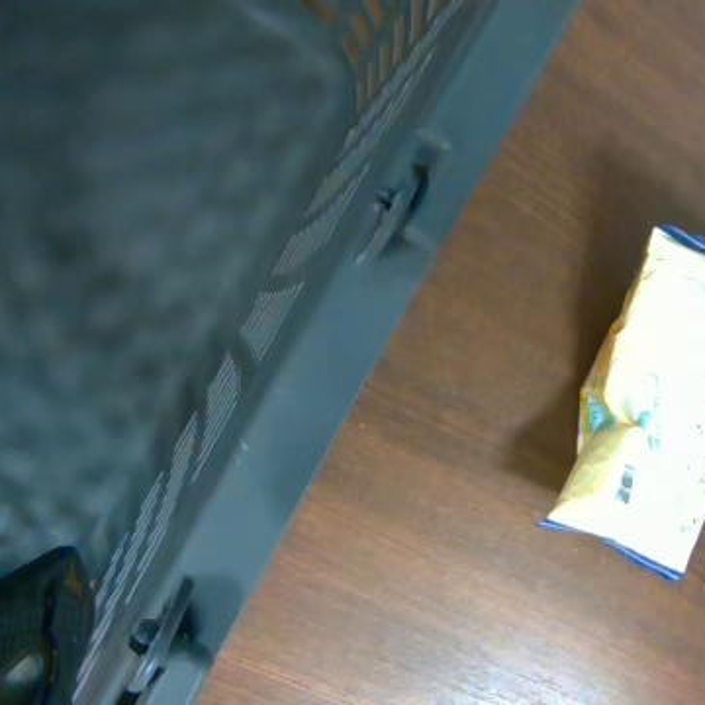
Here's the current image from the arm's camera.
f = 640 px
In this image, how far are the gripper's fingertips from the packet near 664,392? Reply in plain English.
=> The gap from the gripper tips to the packet near 664,392 is around 36.4 cm.
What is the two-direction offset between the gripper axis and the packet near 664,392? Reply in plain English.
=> To center the packet near 664,392 on the tool axis, the gripper moves 17.0 cm to the right and 13.4 cm down.
